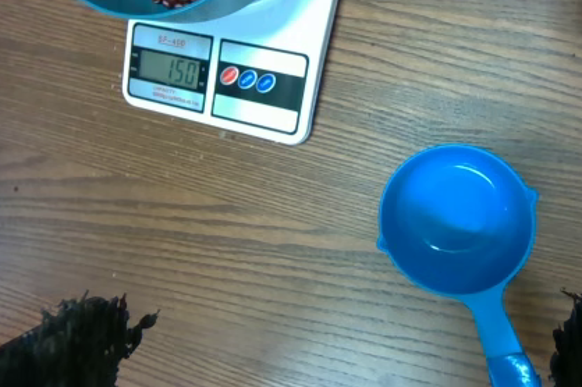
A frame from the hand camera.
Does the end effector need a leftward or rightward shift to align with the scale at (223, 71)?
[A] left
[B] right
A

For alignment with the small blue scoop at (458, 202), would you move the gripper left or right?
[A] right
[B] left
A

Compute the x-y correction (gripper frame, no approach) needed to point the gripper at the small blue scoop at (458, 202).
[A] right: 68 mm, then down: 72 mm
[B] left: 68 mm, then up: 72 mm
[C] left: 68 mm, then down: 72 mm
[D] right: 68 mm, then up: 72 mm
A

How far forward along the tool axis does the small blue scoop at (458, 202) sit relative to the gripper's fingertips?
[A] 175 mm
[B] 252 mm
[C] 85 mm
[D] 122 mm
A

